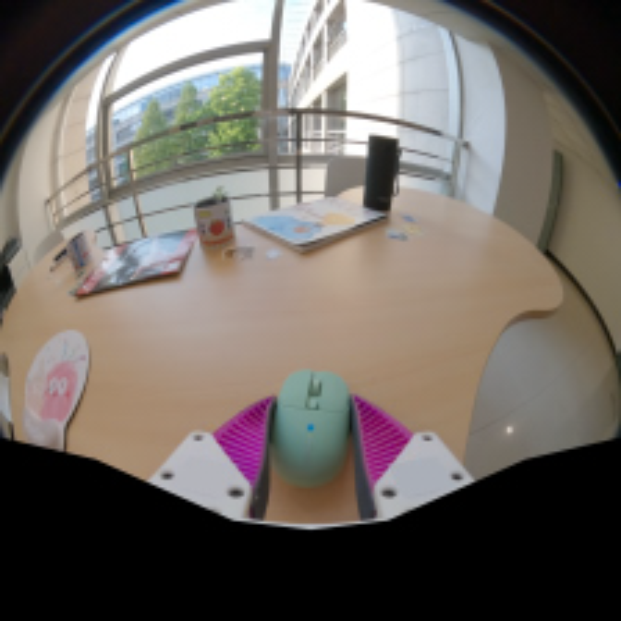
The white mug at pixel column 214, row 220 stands 82 millimetres high.
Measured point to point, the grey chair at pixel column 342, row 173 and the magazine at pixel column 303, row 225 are 943 millimetres apart.
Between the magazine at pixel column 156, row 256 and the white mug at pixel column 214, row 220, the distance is 143 millimetres.
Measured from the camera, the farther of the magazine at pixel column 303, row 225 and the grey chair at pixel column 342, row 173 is the grey chair.
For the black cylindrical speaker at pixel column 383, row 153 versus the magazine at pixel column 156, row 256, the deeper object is the black cylindrical speaker.
